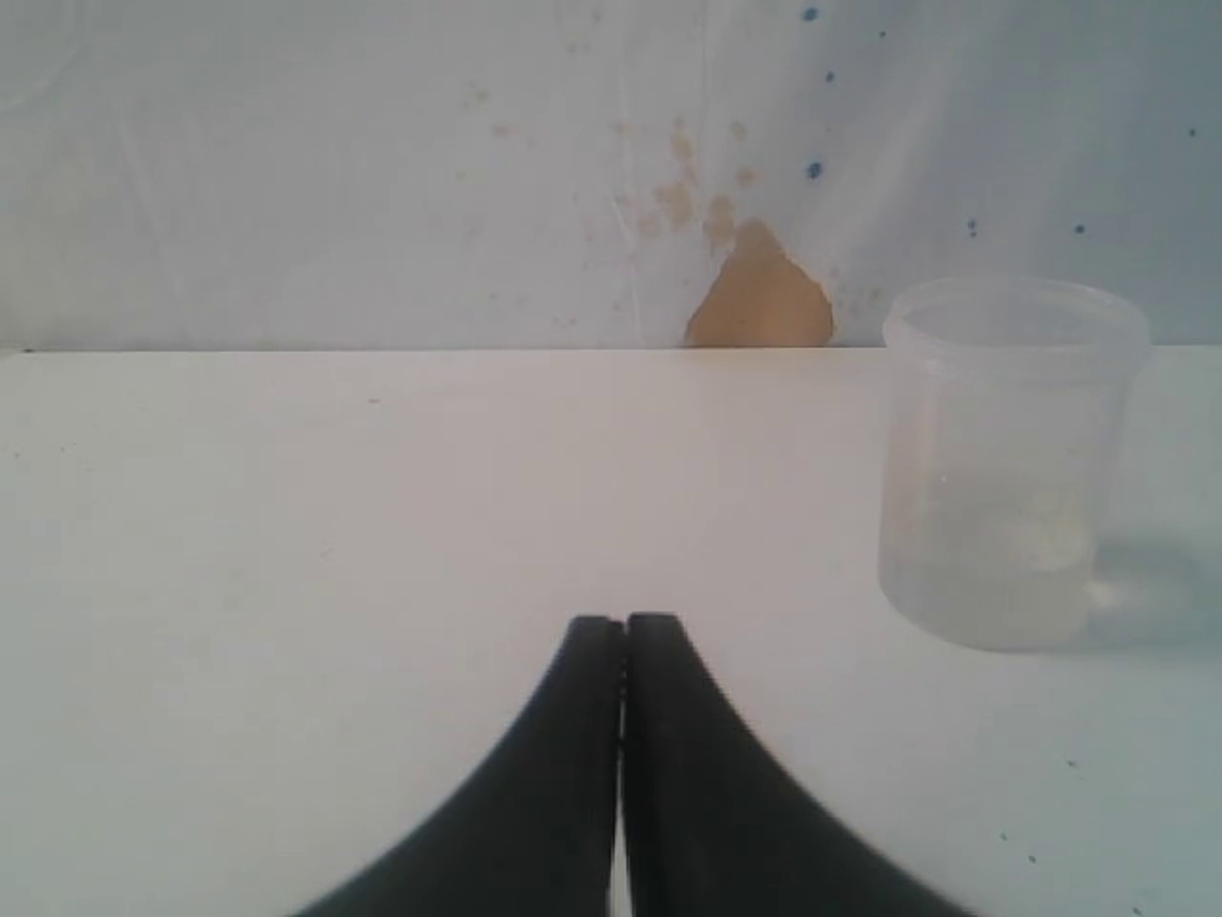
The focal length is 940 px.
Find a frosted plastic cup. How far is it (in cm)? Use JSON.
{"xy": [1016, 371], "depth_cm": 34.6}
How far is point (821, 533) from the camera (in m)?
0.488
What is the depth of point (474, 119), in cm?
64.7
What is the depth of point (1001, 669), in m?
0.395
